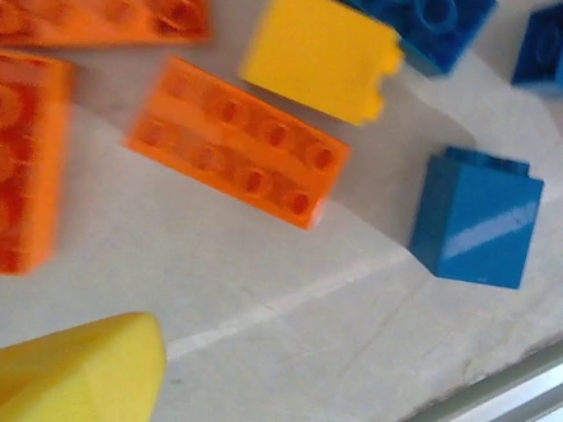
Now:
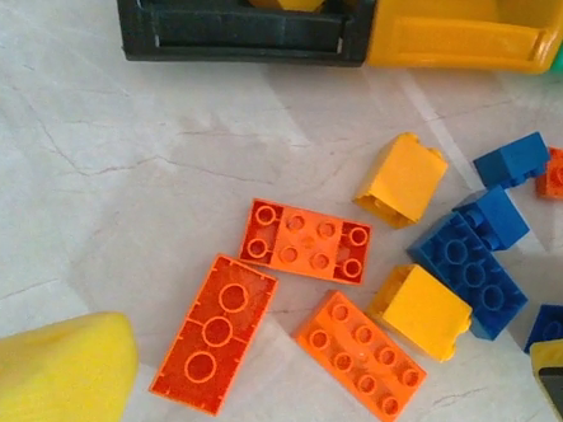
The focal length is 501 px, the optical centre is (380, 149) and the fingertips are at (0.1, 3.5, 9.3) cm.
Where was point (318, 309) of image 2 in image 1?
[154, 92]
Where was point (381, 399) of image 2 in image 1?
[282, 197]
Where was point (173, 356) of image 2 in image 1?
out of view
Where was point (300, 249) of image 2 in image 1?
[81, 3]
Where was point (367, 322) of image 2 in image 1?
[231, 92]
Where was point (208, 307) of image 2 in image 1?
out of view
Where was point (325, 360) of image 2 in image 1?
[177, 160]
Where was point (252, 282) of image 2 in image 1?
[13, 75]
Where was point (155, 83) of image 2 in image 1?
out of view
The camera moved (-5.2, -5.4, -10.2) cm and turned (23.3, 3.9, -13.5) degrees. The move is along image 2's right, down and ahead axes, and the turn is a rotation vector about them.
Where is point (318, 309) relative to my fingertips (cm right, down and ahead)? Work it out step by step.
Same point in image 1: (154, 92)
Lens distortion: small
With the camera's turn undone = (154, 92) rotated by (-23.3, -3.9, 13.5) degrees = (104, 240)
Shift in x = 104 - 318 = -214 px
Pixels from centre = 104 - 380 = -276 px
Depth = (focal length * move right - pixels from centre * move ahead) / shift = (501 * (-5.2) - (-276) * (-10.2)) / (-214) = (-2605.2 - 2815.2) / (-214) = -5420.4 / (-214) = 25.3 cm
Right of the camera = (x - centre x) * depth / focal length = (318 - 380) * 25.3 / 501 = -3.1 cm
Down from the camera = (y - centre y) * depth / focal length = (309 - 149) * 25.3 / 501 = 8.1 cm
Offset = (right, down, depth) - fingertips = (-3.1, 8.1, 25.3) - (0.1, 3.5, 9.3) = (-3.2, 4.6, 16.0) cm
Between the fingers? no
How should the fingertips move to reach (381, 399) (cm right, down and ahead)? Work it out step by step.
Same point in image 1: (282, 197)
Lens distortion: small
With the camera's turn undone = (282, 197) rotated by (-23.3, -3.9, 13.5) degrees = (195, 391)
Shift in x = 195 - 381 = -186 px
Pixels from centre = 195 - 380 = -185 px
Depth = (focal length * move right - pixels from centre * move ahead) / shift = (501 * (-5.2) - (-185) * (-10.2)) / (-186) = (-2605.2 - 1887) / (-186) = -4492.2 / (-186) = 24.2 cm
Right of the camera = (x - centre x) * depth / focal length = (381 - 380) * 24.2 / 501 = 0.0 cm
Down from the camera = (y - centre y) * depth / focal length = (399 - 149) * 24.2 / 501 = 12.1 cm
Offset = (right, down, depth) - fingertips = (0.0, 12.1, 24.2) - (0.1, 3.5, 9.3) = (-0.1, 8.6, 14.9) cm
Between the fingers? no
